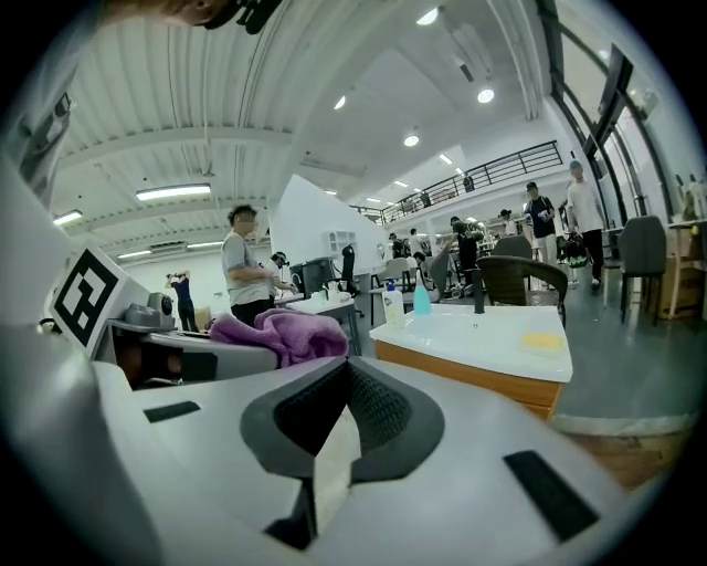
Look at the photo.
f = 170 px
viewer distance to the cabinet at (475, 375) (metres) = 0.32
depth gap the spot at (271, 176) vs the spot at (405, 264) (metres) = 0.51
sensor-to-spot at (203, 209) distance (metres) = 2.45
